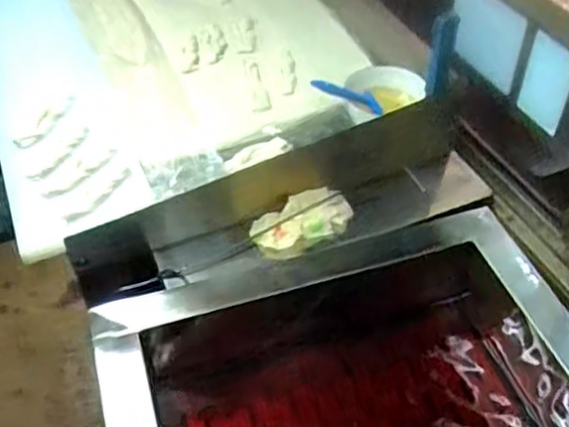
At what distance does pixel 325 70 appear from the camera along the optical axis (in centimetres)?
119.9

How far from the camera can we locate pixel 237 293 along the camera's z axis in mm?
794

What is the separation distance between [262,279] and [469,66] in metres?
0.400

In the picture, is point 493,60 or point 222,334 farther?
point 493,60

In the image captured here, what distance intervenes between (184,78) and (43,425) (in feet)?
3.024

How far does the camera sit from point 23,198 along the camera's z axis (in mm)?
892

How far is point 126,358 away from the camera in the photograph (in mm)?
776

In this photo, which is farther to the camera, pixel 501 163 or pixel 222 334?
pixel 501 163

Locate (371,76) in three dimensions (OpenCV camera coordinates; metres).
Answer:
(0.126, -0.198, 0.972)

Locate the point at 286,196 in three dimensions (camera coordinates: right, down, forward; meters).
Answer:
(0.003, -0.023, 0.909)

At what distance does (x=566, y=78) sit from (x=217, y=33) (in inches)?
21.32

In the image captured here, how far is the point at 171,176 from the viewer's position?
852mm

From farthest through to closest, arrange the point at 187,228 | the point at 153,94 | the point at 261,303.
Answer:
the point at 153,94
the point at 187,228
the point at 261,303

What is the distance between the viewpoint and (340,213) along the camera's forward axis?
914 mm

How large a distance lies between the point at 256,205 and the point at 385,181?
0.631ft

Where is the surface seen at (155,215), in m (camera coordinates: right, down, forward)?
(-0.159, 0.003, 0.831)

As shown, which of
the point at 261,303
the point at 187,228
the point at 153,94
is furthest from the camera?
the point at 153,94

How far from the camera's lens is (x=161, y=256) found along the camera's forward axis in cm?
88.2

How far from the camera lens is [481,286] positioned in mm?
905

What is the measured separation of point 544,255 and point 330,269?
32.8cm

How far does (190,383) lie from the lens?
0.819 m

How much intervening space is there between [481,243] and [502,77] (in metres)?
0.243
